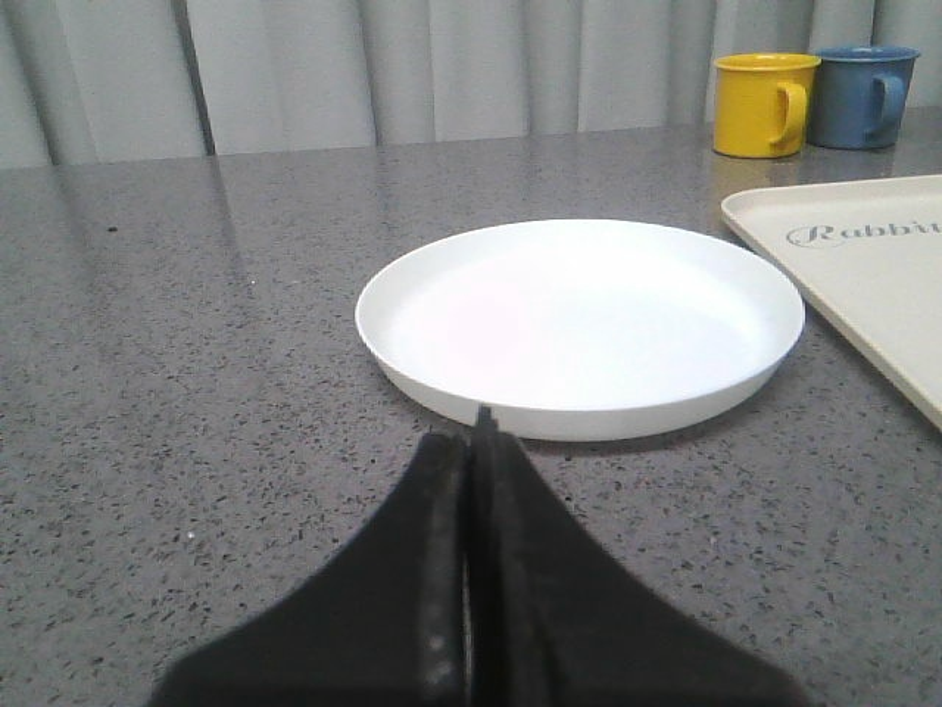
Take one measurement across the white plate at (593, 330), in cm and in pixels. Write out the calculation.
Actual size ≈ 17.1 cm
Edges: (358, 329), (799, 329)
Size in pixels = 799 - 358 = 441 px
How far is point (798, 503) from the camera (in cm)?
21.7
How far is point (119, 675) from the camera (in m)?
0.177
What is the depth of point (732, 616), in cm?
18.2
